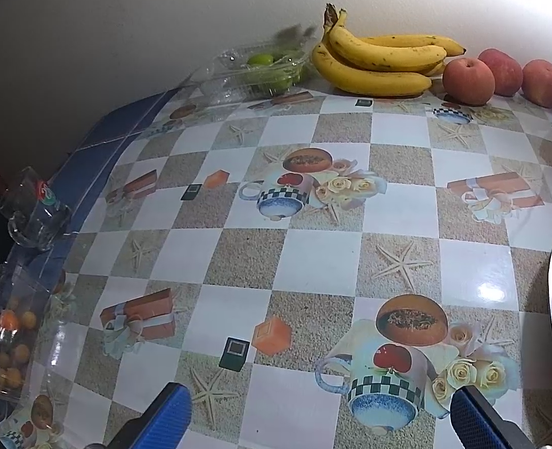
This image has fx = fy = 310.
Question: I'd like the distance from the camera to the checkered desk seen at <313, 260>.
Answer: 25.6 cm

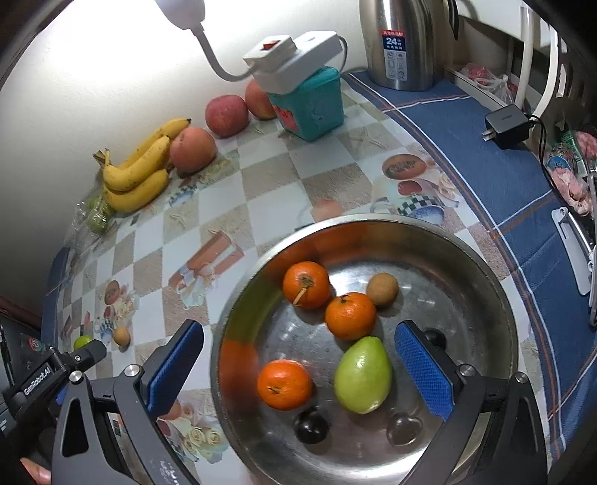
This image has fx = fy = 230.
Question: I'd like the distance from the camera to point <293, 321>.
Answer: 18.8 cm

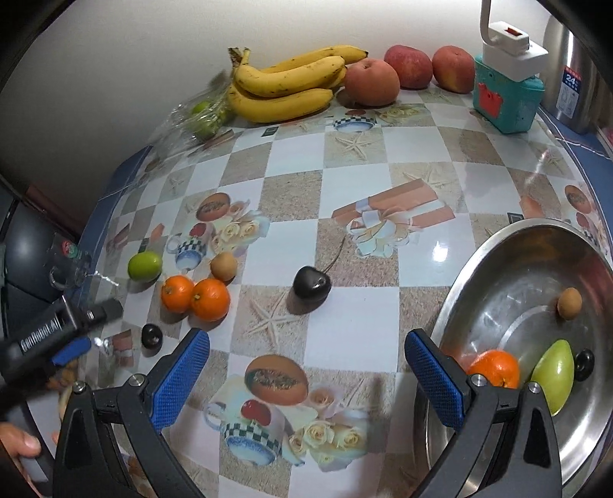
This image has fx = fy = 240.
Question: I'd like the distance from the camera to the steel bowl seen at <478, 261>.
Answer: 11.8 cm

